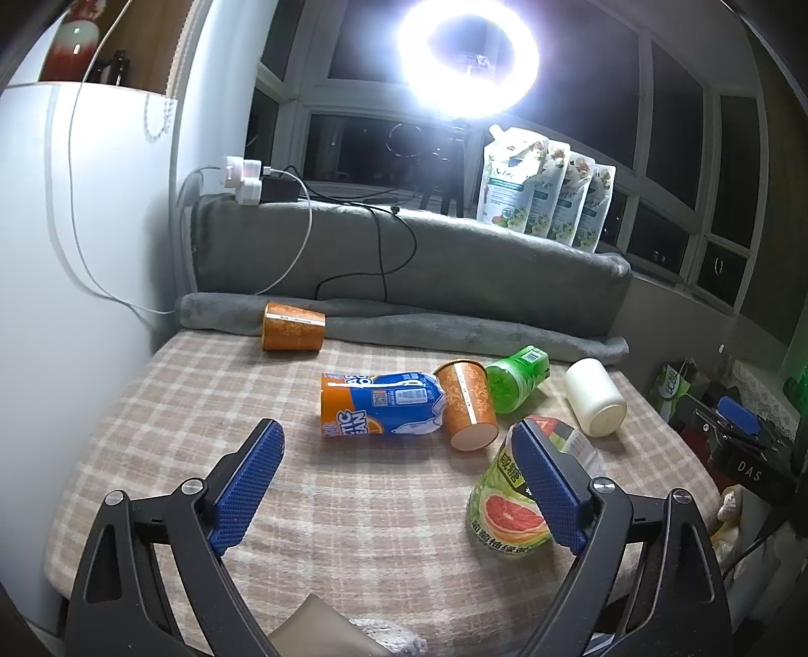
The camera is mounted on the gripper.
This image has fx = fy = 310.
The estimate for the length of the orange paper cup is 10 centimeters.
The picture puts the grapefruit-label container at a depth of 18 centimeters.
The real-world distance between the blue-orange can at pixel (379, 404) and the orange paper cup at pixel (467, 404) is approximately 9 centimeters.
